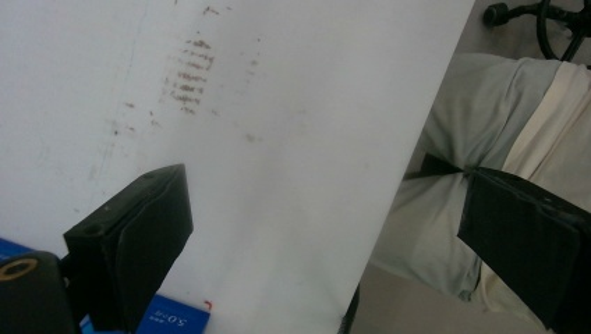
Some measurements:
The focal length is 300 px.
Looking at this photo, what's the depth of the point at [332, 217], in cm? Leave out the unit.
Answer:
32.1
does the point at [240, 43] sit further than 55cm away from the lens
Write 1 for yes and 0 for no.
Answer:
0
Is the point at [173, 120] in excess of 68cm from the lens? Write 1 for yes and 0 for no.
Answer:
0
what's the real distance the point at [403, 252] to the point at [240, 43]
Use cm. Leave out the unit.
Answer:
36.9
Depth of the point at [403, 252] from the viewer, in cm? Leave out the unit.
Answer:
45.7
